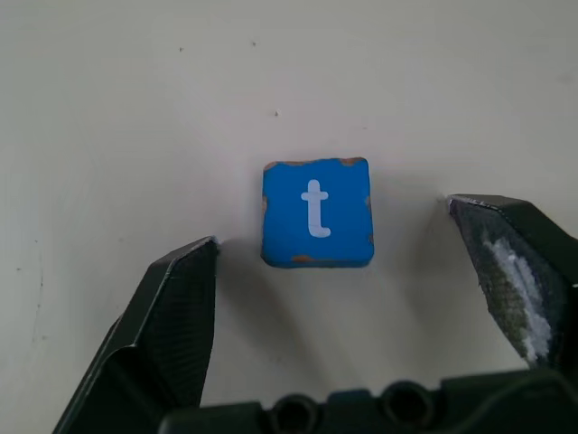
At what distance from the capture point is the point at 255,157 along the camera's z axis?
11.6cm

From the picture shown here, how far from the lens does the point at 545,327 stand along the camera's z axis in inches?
2.51

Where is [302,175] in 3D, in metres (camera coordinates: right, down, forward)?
(0.005, -0.012, 0.102)

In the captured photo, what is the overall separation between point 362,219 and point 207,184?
0.051 meters

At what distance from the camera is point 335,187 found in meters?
0.099

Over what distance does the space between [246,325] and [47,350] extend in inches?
2.39

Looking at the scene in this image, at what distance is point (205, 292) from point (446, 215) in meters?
0.071

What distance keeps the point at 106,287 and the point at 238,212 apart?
47 mm

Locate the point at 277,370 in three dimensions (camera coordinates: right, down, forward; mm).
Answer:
(-2, 42, 99)

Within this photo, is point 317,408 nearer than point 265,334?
Yes

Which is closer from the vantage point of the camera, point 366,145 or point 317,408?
point 317,408

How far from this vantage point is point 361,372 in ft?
0.316

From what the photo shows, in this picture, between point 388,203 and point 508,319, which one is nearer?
point 508,319

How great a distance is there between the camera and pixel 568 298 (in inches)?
2.29

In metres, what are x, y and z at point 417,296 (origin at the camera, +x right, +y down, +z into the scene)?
(0.037, 0.022, 0.099)

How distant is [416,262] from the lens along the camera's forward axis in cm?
10.1

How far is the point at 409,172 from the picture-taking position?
109 millimetres

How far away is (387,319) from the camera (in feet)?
0.323

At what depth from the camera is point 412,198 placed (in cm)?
10.6
